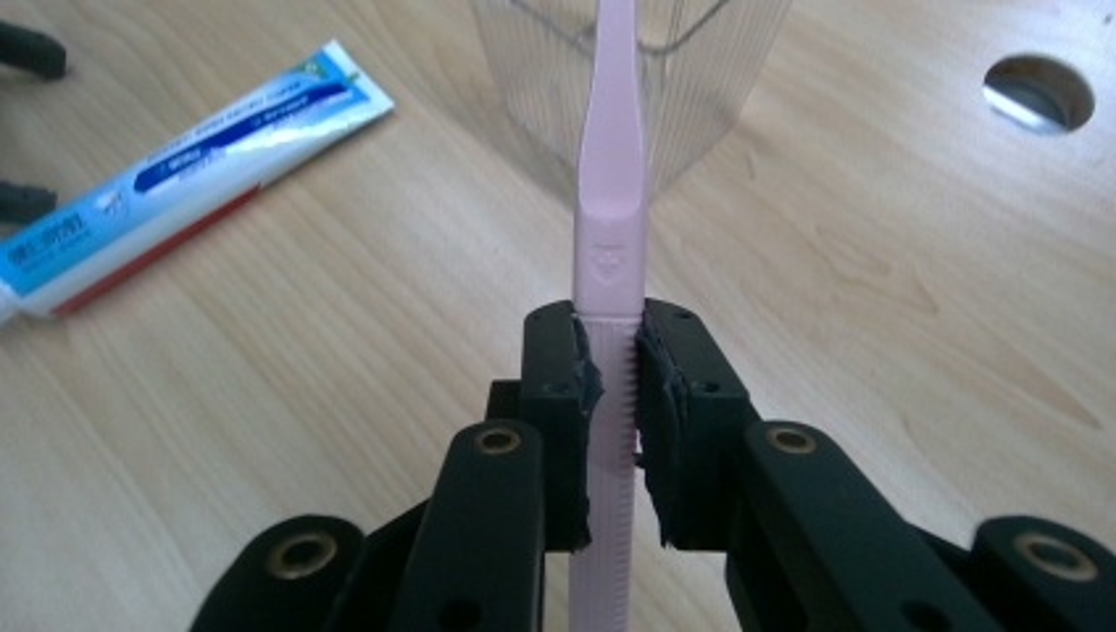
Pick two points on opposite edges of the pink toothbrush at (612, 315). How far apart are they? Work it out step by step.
Physical size ~ 1.0 cm
Opposite edges: (578, 314), (641, 317)
Size in the image = sqrt((641 - 578)**2 + (317 - 314)**2) = 63 px
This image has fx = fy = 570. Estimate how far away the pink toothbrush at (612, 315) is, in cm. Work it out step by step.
Distance from the camera = focal length * physical size / size in the image = 570 * 1.0 / 63 = 9.0 cm
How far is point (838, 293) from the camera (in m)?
0.25
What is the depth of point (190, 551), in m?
0.23
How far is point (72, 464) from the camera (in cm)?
24.9
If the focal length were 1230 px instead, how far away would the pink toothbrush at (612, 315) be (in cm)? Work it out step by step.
Distance from the camera = focal length * physical size / size in the image = 1230 * 1.0 / 63 = 19.5 cm
